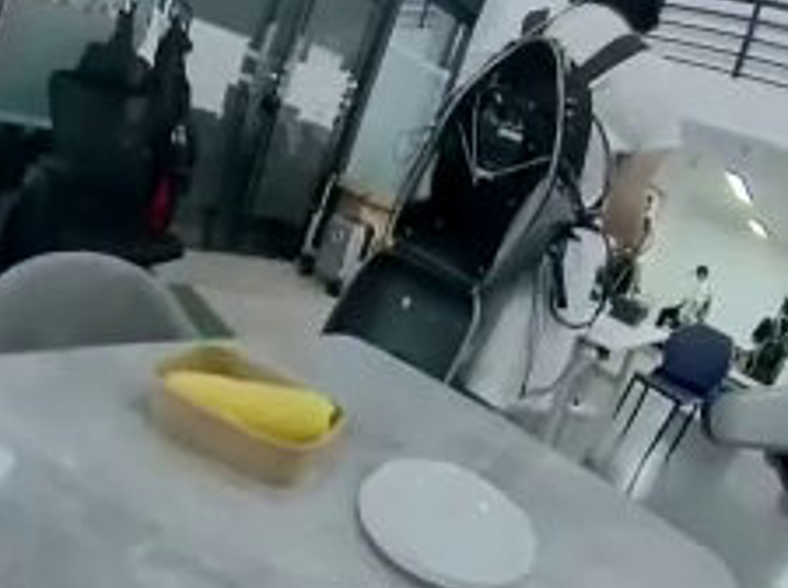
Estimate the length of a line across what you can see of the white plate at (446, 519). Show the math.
Real span: about 16.8 cm
Edge pixels: (358, 485), (530, 571)
Span in the image = sqrt((530 - 358)^2 + (571 - 485)^2) = 192 px
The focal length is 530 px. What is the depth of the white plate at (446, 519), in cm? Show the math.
Distance = focal length * real span / span in the image = 530 * 16.8 / 192 = 46.4 cm
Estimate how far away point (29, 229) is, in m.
2.086
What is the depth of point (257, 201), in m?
3.978
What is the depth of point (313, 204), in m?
4.273
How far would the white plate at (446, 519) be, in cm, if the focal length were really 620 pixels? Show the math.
Distance = focal length * real span / span in the image = 620 * 16.8 / 192 = 54.2 cm
